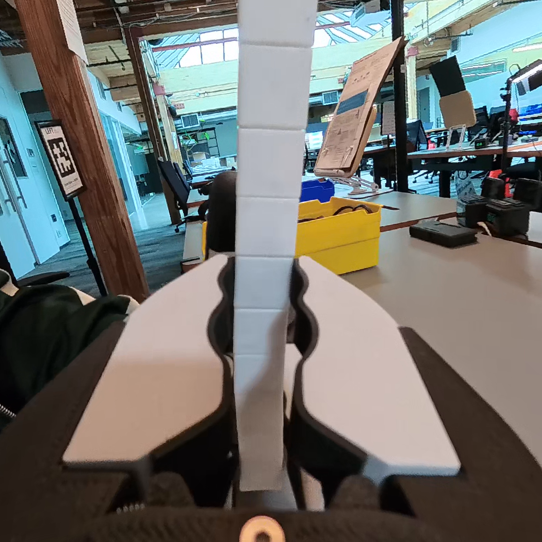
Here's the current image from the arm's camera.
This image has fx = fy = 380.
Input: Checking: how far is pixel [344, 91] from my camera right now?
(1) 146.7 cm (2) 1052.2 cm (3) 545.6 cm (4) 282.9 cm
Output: 1
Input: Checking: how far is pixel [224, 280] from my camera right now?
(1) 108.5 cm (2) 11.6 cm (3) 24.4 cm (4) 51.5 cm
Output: 2
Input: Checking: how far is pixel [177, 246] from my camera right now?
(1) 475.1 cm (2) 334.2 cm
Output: 1
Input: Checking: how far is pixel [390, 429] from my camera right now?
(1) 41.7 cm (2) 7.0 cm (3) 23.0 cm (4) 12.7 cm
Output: 2
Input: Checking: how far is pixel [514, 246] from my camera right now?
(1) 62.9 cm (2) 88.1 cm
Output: 1
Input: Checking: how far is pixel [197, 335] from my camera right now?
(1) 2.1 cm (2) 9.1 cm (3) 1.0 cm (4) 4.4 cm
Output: 2
